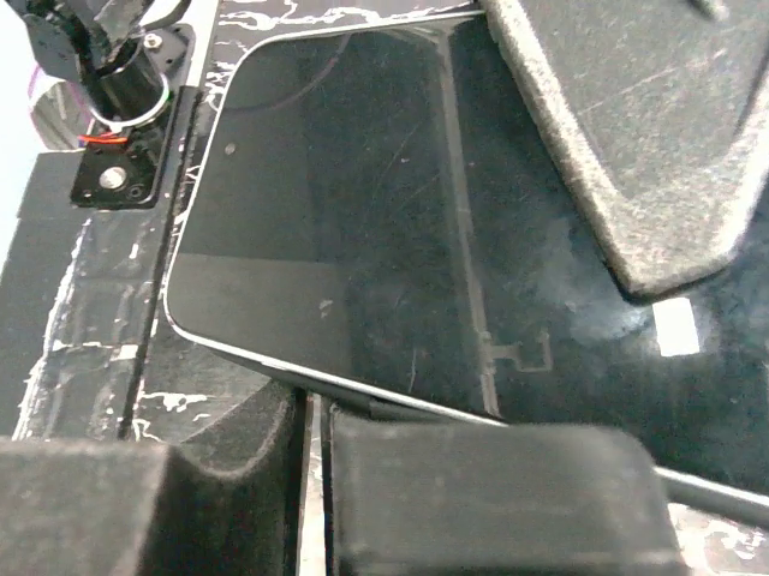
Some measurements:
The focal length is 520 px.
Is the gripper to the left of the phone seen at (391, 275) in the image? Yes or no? Yes.
